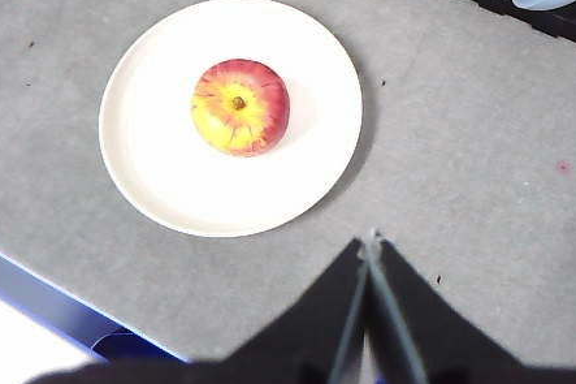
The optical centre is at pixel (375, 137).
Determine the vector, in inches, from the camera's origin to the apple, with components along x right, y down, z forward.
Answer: (-3.8, -1.1, 16.3)
